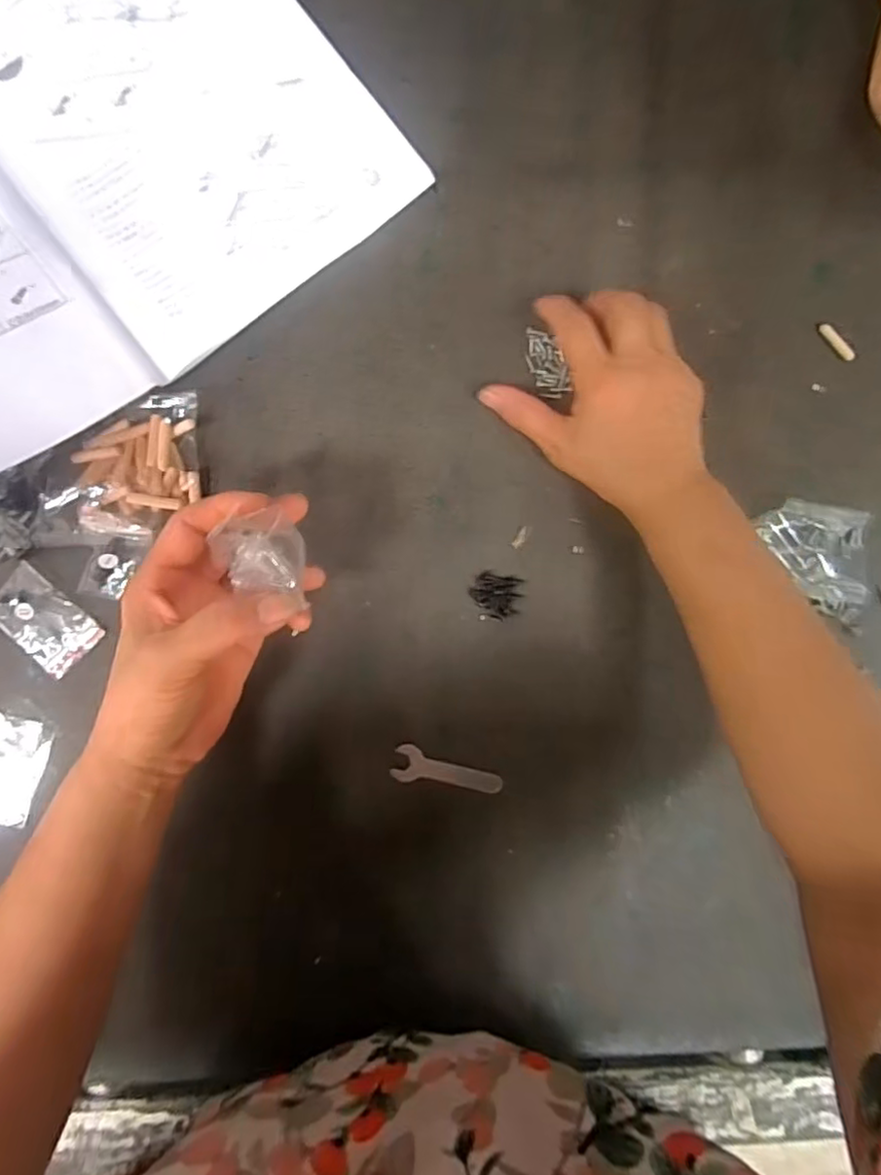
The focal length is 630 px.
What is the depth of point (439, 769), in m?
0.379
